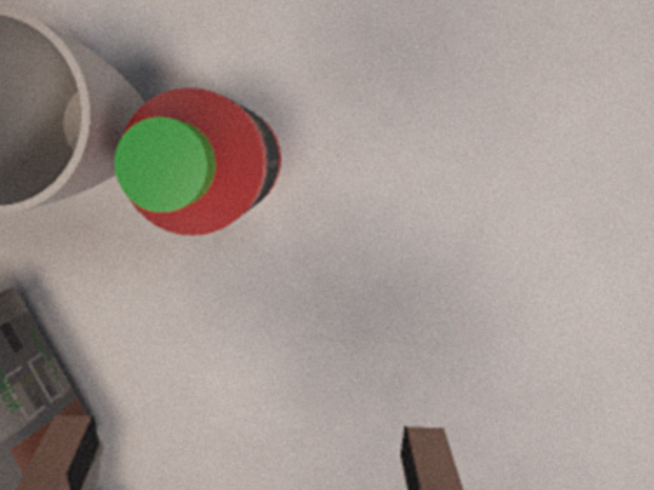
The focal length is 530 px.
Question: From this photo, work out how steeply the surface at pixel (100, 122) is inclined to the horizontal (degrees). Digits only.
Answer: 88

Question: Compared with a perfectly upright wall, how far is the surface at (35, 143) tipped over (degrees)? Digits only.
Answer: 10

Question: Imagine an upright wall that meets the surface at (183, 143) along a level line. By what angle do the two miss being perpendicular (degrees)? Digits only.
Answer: 0

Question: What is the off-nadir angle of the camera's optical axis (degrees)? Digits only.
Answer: 10

